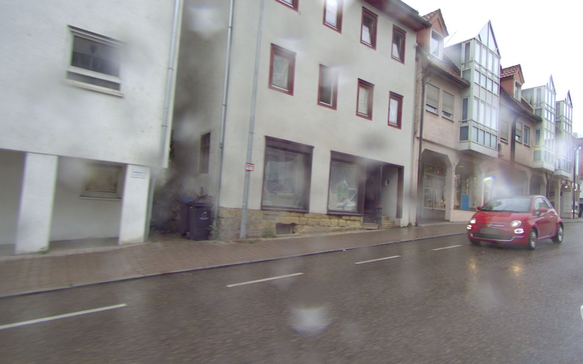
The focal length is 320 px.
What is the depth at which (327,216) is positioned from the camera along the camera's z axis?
11267mm

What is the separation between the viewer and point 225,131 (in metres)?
8.99

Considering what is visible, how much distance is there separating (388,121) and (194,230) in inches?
349

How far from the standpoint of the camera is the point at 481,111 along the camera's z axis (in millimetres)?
16714

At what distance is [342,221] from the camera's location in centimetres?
1162

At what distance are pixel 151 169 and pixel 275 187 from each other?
12.4 ft

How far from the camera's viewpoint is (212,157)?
9651 millimetres

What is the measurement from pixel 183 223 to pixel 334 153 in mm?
5579

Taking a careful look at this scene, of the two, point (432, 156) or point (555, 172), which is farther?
point (555, 172)

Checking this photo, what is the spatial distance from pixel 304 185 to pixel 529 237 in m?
6.57

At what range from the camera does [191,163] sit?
36.3 ft

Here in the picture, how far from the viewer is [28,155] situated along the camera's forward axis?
6.62 m

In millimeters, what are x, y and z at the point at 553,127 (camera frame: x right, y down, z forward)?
(19336, -3840, 23734)

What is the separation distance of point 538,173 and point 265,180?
928 inches

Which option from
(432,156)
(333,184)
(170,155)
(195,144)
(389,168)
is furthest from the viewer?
(432,156)

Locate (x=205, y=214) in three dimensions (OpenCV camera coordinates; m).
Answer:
(-2.38, 0.87, 8.77)

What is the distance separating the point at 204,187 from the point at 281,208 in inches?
97.9

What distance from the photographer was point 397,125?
13.6 meters

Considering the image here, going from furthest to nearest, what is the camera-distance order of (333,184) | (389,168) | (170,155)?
(389,168) → (170,155) → (333,184)

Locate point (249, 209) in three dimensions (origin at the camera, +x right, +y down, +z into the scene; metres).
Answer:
(-1.21, 0.76, 9.27)

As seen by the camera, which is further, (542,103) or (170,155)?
(542,103)

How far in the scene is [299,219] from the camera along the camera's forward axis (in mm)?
10484

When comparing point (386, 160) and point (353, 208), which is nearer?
point (353, 208)
